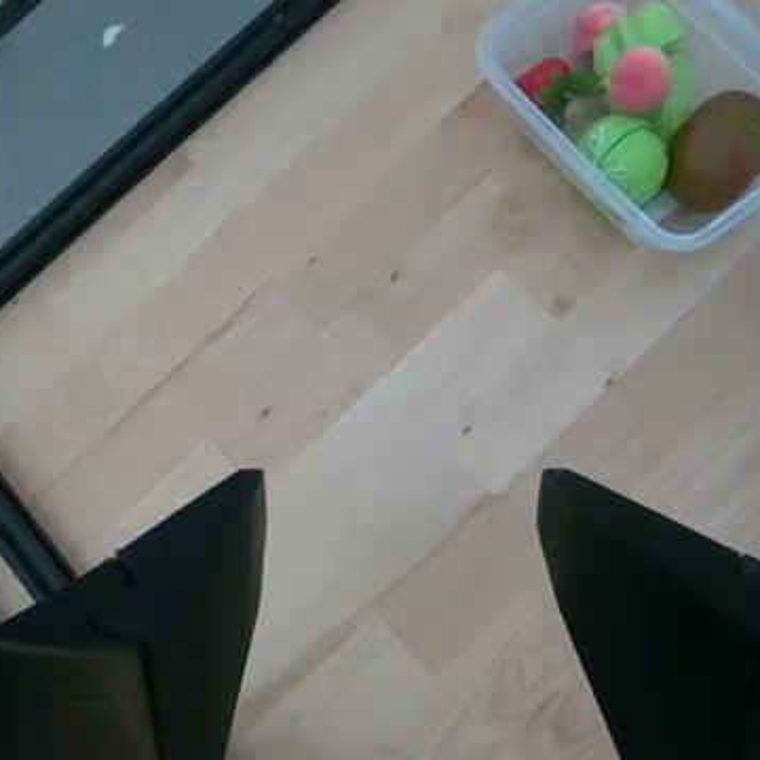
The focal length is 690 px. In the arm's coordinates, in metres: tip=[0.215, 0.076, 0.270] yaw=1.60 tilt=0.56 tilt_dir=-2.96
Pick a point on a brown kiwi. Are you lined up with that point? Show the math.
Brown kiwi: pixel (723, 144)
Where the gripper would land: (413, 524)
Gap right in the image: about 0.166 m
Gap up in the image: about 0.191 m
Image right, in the arm's axes = (cos(yaw), sin(yaw)) = (cos(1.60), sin(1.60)) = (-0.029, 1.000)
Image up, in the arm's axes = (-sin(yaw), cos(yaw)) = (-1.000, -0.029)
Move = gap right * image right + gap up * image up = 0.166 * (-0.029, 1.000) + 0.191 * (-1.000, -0.029) = (-0.196, 0.160) m
Target = tip + move = (0.215, 0.076) + (-0.196, 0.160) = (0.019, 0.236) m
Length of the move = sqrt((-0.196)^2 + 0.160^2) = 0.253 m
Lined up (within 0.02 m)? 0.253 >= 0.02, so no
